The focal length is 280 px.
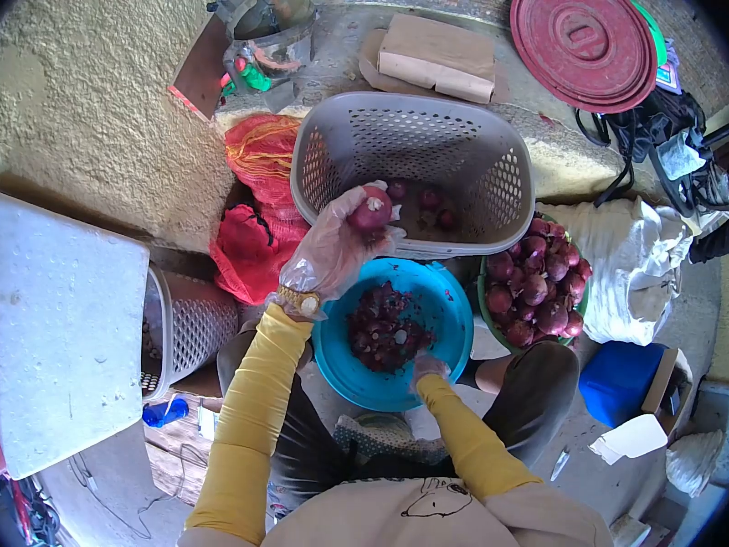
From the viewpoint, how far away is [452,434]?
1.196 ft

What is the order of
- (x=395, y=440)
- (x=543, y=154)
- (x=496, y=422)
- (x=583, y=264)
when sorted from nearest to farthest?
(x=496, y=422), (x=395, y=440), (x=583, y=264), (x=543, y=154)

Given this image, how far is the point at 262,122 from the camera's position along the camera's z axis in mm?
560

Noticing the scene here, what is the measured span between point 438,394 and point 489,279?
253 mm

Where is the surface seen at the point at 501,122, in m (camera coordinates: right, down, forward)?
(0.289, -0.313, 0.475)

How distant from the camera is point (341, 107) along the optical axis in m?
0.517

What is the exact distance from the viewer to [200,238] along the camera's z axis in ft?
2.111

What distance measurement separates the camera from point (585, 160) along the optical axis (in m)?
0.542

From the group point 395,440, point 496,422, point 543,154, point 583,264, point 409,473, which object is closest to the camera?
point 409,473

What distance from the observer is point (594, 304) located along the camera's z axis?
607mm

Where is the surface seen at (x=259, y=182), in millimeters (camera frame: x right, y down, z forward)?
(-234, -206, 579)

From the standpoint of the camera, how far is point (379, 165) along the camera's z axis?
77.4 centimetres

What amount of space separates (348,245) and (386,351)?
1.740 feet

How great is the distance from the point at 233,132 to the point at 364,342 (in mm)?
657

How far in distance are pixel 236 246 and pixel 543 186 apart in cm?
95.9

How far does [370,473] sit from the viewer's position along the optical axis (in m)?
0.353

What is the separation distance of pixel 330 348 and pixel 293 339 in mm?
418

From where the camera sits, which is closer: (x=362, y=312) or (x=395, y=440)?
(x=395, y=440)

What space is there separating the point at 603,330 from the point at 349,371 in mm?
776

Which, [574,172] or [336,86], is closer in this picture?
[336,86]

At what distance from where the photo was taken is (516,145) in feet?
1.542

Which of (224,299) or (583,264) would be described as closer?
(583,264)

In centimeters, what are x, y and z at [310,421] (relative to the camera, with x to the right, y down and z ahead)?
(-7.5, 21.4, 36.1)
